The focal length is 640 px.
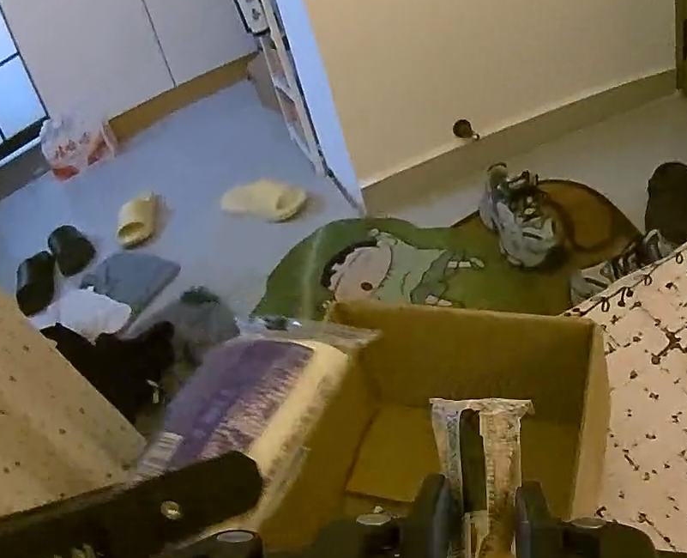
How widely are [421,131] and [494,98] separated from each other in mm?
187

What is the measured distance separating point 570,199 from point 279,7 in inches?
29.84

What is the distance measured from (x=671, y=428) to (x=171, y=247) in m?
1.396

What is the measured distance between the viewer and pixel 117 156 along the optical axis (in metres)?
2.167

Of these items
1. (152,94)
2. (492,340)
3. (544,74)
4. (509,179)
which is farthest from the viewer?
(152,94)

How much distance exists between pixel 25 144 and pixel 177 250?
1621mm

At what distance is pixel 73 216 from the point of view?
193.0cm

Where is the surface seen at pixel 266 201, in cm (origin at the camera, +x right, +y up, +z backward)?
(-18.7, 18.5, -152.1)

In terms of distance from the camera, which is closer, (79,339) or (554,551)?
(554,551)

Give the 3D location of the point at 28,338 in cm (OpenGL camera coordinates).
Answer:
(-37.3, -5.9, -68.4)

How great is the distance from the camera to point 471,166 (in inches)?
55.71

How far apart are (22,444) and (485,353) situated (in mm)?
498

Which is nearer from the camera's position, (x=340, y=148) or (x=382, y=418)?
(x=382, y=418)

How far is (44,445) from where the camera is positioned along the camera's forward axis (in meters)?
0.616

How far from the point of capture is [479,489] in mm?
122

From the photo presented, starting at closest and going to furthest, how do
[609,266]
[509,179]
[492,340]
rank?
[492,340] → [609,266] → [509,179]

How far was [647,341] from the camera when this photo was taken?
0.395m

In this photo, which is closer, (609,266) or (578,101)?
(609,266)

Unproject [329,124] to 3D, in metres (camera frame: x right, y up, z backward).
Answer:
(-0.038, 0.337, -1.389)

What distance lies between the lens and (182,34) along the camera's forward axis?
2226mm

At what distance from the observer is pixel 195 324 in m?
1.304

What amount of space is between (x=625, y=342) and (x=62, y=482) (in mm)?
585

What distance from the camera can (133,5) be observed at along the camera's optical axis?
210.1cm
